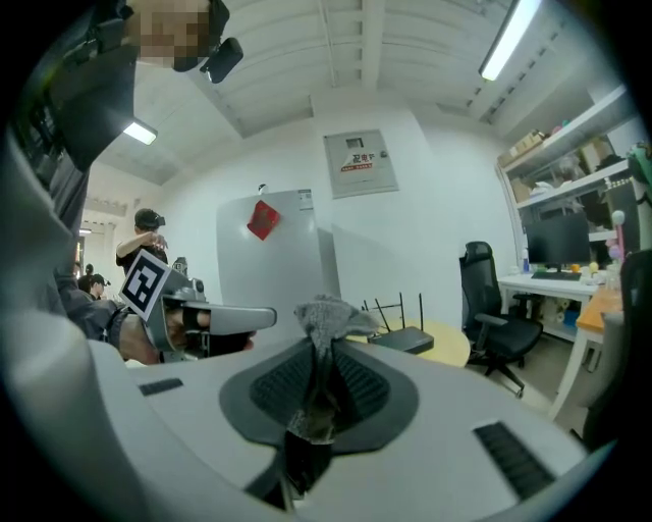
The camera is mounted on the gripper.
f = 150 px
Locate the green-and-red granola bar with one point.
not found

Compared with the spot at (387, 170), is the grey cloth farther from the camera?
no

